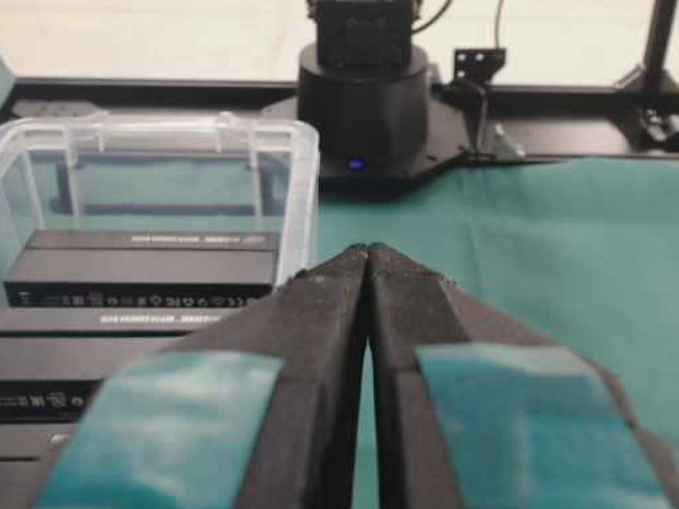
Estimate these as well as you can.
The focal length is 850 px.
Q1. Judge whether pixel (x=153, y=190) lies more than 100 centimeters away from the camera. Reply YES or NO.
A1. NO.

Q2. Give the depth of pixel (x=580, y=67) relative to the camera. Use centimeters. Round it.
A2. 143 centimeters.

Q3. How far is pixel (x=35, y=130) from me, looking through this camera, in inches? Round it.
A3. 17 inches.

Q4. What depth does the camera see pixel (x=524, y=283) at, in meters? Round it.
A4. 0.53 meters.

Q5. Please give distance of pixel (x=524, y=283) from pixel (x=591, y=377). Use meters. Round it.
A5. 0.47 meters.

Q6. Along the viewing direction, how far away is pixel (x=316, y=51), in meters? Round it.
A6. 0.60 meters.

